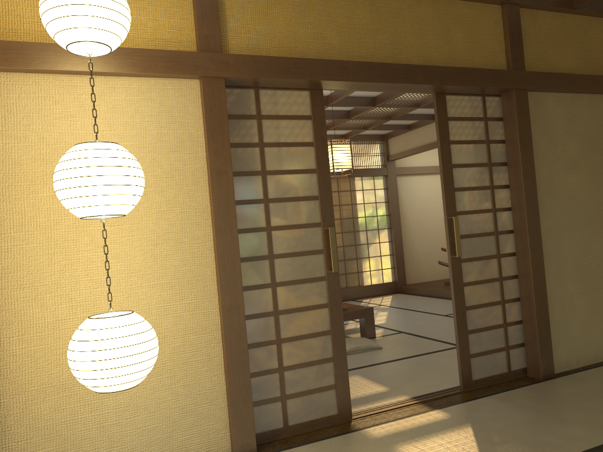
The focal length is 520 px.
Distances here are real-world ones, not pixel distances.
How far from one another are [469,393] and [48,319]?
286 cm

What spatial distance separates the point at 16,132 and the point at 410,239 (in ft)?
26.8

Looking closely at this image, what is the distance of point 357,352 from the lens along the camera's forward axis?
531 centimetres

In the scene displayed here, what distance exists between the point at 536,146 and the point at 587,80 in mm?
770

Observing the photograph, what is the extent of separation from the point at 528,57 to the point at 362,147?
18.4 feet

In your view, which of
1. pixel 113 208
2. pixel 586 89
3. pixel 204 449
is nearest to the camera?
pixel 113 208

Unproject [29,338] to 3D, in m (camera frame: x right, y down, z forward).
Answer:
(-1.39, 0.57, 2.66)

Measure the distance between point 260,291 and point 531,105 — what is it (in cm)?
262

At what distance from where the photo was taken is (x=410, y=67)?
360cm

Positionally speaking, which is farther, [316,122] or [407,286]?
[407,286]

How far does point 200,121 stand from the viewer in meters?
3.07

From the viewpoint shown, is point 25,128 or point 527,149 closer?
point 25,128

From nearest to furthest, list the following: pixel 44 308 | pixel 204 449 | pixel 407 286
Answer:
1. pixel 44 308
2. pixel 204 449
3. pixel 407 286

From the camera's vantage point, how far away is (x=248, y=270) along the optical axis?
328 cm

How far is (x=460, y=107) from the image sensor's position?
401 centimetres

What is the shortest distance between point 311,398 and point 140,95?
216 cm

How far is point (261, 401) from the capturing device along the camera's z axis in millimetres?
3263

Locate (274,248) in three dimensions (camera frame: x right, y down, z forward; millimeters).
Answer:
(-172, 146, 3355)

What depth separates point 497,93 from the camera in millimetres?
4107

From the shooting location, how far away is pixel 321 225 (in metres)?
3.49

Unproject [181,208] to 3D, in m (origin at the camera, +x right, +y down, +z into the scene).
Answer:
(-0.69, -0.10, 3.00)

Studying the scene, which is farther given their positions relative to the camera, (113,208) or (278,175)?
(278,175)

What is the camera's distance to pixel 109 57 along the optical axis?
9.26ft
